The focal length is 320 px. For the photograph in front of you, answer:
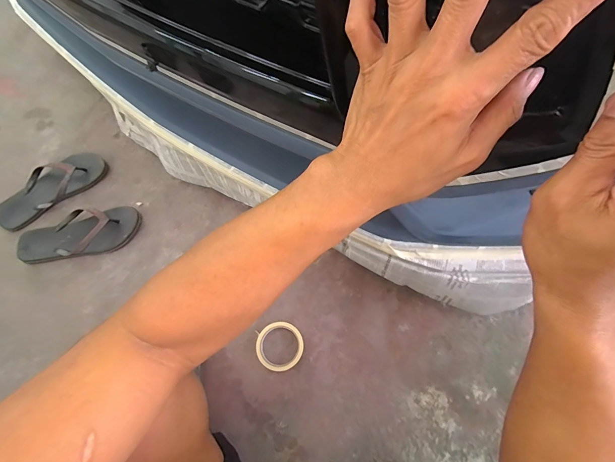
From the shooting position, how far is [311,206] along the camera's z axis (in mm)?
222

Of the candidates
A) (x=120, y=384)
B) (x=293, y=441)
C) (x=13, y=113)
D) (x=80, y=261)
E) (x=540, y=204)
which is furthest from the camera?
(x=13, y=113)

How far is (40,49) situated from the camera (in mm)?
922

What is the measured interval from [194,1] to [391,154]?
45.3cm

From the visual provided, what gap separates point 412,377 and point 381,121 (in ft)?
2.01

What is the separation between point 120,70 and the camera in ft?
2.44

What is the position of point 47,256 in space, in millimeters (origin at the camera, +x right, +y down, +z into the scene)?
(-592, 59, 722)

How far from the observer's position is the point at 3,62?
2.965ft

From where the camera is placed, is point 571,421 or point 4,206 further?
point 4,206

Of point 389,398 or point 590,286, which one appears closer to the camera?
point 590,286

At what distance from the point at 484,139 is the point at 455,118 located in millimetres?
34

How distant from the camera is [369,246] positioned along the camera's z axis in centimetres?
56.5

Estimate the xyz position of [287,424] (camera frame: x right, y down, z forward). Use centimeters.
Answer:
(-4.0, 38.6, 62.7)

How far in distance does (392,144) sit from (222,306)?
0.542ft

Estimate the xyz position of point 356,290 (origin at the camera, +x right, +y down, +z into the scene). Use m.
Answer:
(0.109, 0.133, 0.704)

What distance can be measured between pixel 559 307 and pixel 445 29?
7.01 inches

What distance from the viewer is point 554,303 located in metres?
0.20

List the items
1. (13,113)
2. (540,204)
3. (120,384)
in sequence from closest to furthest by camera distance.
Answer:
(540,204)
(120,384)
(13,113)

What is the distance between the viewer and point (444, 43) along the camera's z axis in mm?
166

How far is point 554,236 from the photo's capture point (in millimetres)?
185

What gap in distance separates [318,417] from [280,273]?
52.4 centimetres

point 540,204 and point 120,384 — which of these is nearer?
point 540,204

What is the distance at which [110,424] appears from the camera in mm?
201
